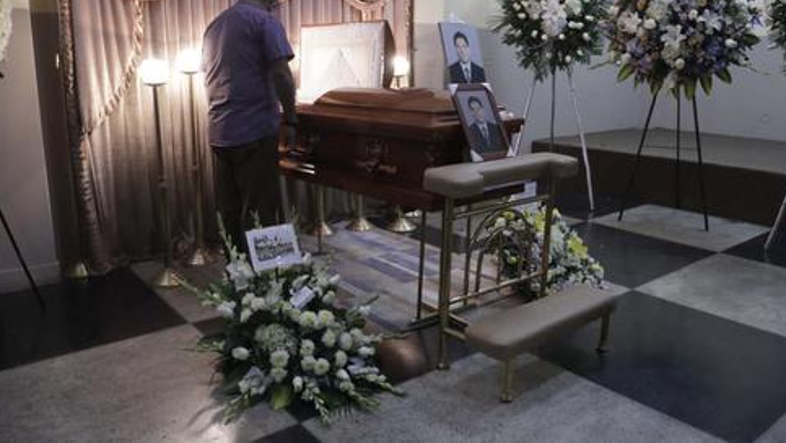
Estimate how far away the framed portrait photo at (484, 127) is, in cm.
271.3
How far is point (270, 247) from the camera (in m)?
2.37
